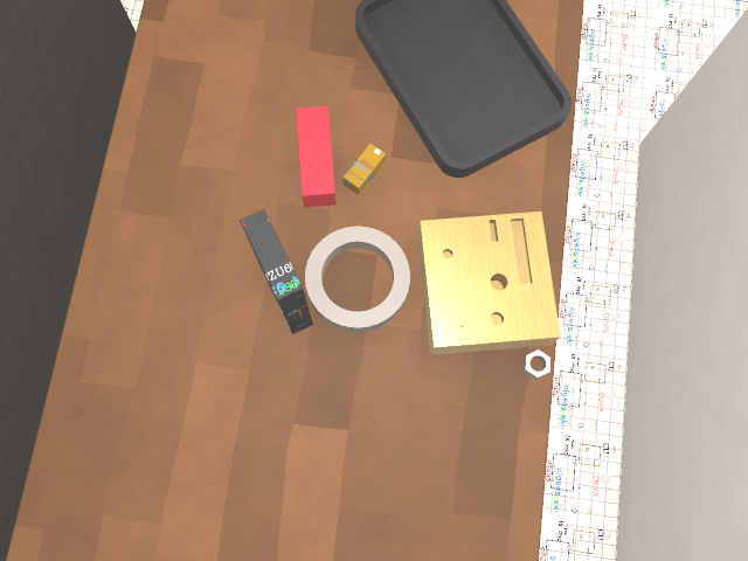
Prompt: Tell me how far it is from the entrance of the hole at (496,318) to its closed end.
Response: 11 mm.

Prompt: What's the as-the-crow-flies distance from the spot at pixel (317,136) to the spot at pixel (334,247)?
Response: 124 mm.

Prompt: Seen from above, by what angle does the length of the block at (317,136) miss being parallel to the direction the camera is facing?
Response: 8 deg.

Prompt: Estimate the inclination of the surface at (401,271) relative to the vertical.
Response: 90 deg.

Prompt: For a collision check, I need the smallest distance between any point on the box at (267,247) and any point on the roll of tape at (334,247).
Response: 8 mm.

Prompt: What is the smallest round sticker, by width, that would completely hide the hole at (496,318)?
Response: 14 mm.

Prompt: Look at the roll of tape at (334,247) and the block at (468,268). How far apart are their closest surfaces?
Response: 14 mm.

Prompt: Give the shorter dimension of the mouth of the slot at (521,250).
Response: 13 mm.

